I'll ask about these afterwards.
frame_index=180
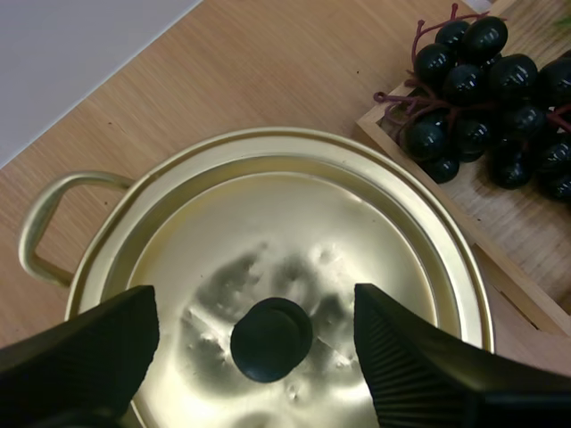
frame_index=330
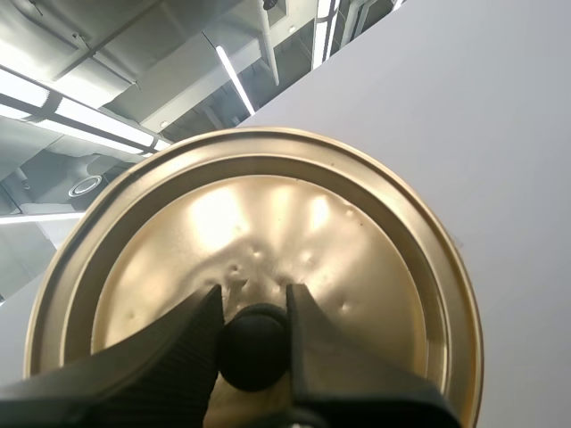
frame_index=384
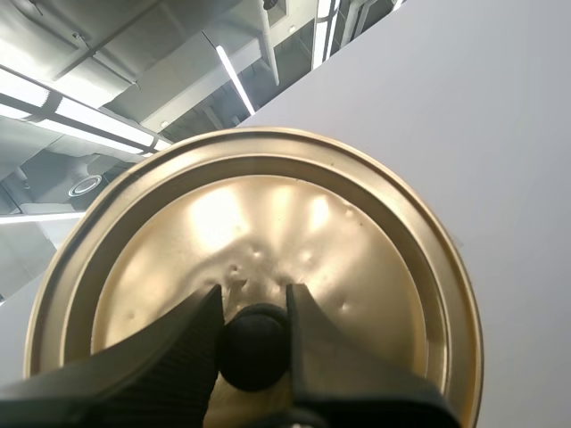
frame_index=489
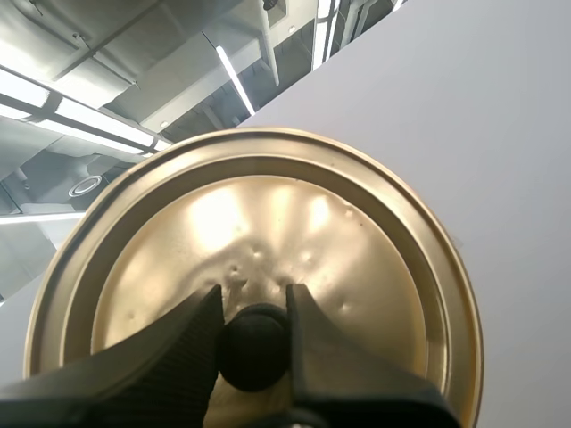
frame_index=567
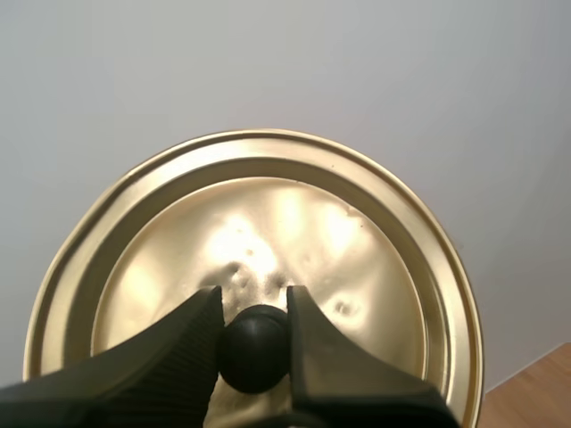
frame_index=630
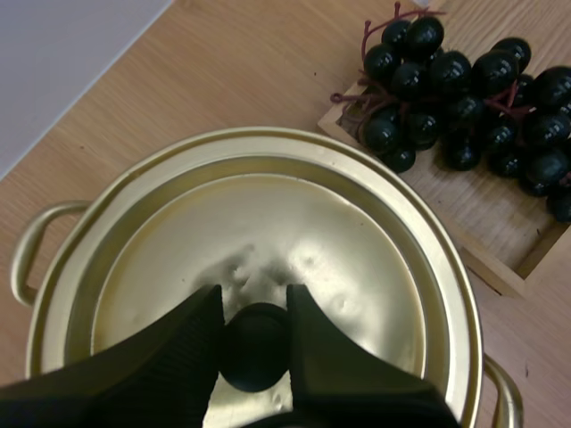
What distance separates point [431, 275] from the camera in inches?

5.7 inches.

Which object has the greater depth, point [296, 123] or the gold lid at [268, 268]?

Point [296, 123].

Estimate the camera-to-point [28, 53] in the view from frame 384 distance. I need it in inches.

72.5 inches.

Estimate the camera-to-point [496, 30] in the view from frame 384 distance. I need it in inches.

18.2 inches.

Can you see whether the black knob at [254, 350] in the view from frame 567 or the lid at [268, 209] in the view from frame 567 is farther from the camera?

The lid.

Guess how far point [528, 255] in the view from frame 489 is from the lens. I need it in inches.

15.1 inches.

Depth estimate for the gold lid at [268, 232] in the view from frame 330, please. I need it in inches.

5.8 inches.

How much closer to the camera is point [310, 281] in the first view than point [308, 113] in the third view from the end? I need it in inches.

13.5 inches.

